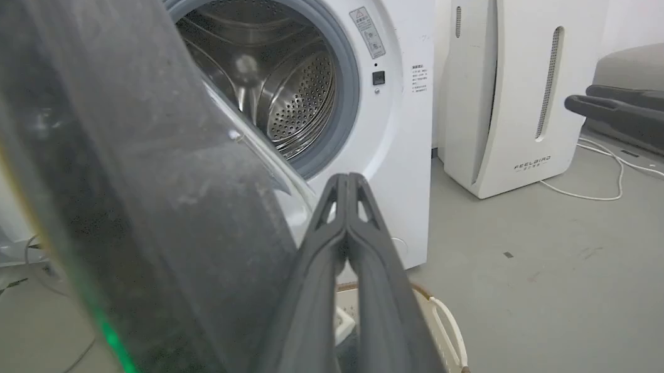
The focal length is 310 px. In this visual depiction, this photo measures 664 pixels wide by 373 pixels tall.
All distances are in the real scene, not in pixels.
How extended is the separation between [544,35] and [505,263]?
0.582 m

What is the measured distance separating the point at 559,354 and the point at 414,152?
1.505 feet

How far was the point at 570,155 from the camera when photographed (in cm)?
94.5

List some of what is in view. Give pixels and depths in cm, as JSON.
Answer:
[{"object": "tall white plastic appliance", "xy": [507, 73], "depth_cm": 72.0}]

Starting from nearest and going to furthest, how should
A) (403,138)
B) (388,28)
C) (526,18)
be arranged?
(388,28), (403,138), (526,18)

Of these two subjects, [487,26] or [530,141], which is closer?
[487,26]

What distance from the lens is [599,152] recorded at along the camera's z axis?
3.556 ft

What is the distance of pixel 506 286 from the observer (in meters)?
0.681

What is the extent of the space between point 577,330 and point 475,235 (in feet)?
1.029

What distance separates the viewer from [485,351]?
56.8 centimetres

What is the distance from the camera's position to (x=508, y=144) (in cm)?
84.3

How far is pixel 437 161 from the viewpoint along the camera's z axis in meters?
1.204

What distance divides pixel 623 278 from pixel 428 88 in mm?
637

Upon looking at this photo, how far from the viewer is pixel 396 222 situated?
0.647 meters

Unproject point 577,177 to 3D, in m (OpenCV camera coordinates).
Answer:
(0.840, -0.029, 0.975)

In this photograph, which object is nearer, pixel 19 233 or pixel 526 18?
pixel 526 18

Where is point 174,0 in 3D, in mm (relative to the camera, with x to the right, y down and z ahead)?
(-204, -240, 385)

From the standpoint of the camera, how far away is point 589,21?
708 mm
